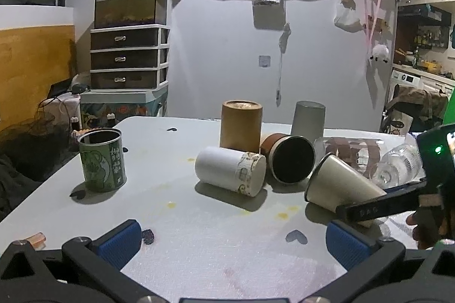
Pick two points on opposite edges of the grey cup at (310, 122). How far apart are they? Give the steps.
True size ≈ 6.2 cm
Opposite edges: (293, 119), (324, 125)
Size in the image = √((324 − 293)² + (125 − 119)²) = 32 px
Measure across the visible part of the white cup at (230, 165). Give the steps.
True size ≈ 5.6 cm
Opposite edges: (225, 188), (235, 150)
Size in the image = √((235 − 225)² + (188 − 150)²) = 39 px
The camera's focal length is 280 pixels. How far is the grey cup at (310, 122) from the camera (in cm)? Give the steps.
Depth = focal length × true size / size in the image = 280 × 6.2 / 32 = 54.2 cm
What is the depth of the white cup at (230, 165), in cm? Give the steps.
Depth = focal length × true size / size in the image = 280 × 5.6 / 39 = 40.2 cm
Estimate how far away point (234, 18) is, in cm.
116.2
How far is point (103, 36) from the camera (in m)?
1.010
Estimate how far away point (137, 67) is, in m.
1.063
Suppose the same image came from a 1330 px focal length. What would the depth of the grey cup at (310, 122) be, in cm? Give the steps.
Depth = focal length × true size / size in the image = 1330 × 6.2 / 32 = 257.7 cm
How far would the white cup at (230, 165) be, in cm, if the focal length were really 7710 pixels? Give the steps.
Depth = focal length × true size / size in the image = 7710 × 5.6 / 39 = 1107.1 cm
